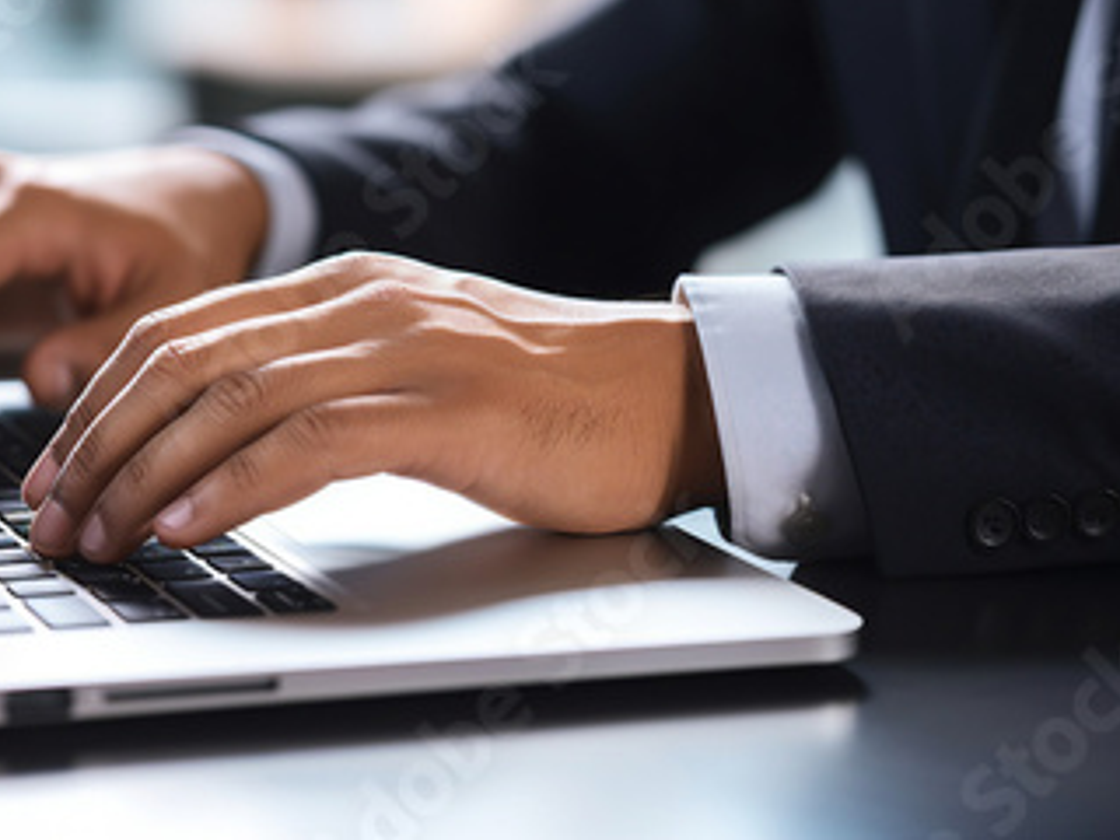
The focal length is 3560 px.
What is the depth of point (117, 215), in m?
1.08
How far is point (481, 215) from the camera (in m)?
1.27
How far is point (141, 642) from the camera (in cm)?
76.2
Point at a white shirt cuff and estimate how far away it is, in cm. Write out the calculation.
Location: (775, 421)
Edge pixels: (729, 278), (817, 558)
Apparent size = √((817 − 729)² + (558 − 278)²) = 294 px
Real size ≈ 7.3 cm
Distance = focal length × real size ÷ apparent size = 3560 × 7.3 ÷ 294 = 88.4 cm
